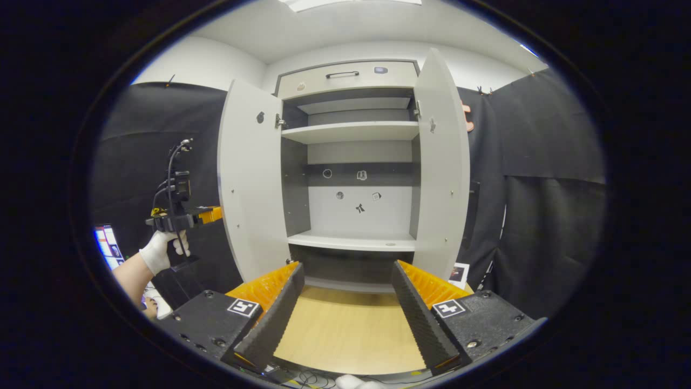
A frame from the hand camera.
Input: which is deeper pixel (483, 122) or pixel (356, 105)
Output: Pixel (483, 122), by depth.
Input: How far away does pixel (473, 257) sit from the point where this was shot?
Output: It's 91.1 centimeters away.
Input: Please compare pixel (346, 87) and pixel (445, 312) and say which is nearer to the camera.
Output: Closer: pixel (445, 312)
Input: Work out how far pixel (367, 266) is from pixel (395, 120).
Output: The distance is about 80.7 centimeters.
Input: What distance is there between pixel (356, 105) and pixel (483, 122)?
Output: Somewhere around 87.9 centimeters.
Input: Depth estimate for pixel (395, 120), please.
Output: That's 70.9 centimeters.
